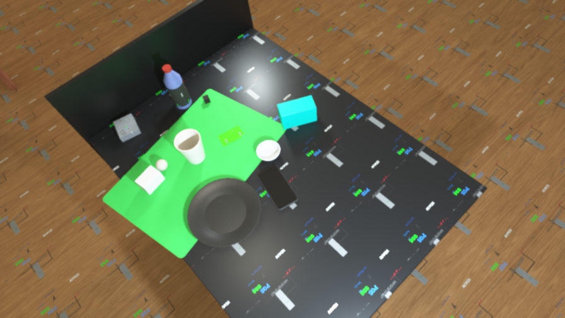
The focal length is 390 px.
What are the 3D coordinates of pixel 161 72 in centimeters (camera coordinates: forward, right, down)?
(152.3, -47.5, -33.7)

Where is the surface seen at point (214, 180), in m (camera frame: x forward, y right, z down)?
(1.288, -0.224, 0.072)

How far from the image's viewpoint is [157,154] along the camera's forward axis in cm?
139.7

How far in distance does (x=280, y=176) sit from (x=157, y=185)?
1.374 ft

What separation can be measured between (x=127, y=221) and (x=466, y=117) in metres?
2.022

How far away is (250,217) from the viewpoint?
1.219 m

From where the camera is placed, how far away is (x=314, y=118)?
1.386 metres

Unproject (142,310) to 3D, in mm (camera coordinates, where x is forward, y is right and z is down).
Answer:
(1884, -679, 734)

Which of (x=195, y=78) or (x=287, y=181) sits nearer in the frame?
(x=287, y=181)

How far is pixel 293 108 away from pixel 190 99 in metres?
0.426

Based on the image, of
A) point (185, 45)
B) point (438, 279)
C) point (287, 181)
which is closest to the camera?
point (287, 181)

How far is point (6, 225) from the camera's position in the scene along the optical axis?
2213 mm

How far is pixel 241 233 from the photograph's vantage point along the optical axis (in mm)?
1190

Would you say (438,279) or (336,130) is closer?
(336,130)

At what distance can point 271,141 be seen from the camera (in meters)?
1.343

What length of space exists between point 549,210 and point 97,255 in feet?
7.617

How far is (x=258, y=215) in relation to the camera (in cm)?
120.8

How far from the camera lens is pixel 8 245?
7.041ft

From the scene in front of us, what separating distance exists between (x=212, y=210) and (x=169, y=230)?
0.148 meters

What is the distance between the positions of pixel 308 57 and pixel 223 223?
1.727m

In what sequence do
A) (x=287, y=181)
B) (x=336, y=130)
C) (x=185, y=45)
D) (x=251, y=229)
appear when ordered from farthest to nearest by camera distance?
1. (x=185, y=45)
2. (x=336, y=130)
3. (x=287, y=181)
4. (x=251, y=229)

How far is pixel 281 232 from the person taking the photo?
1.194 m

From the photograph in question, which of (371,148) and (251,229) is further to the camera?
(371,148)
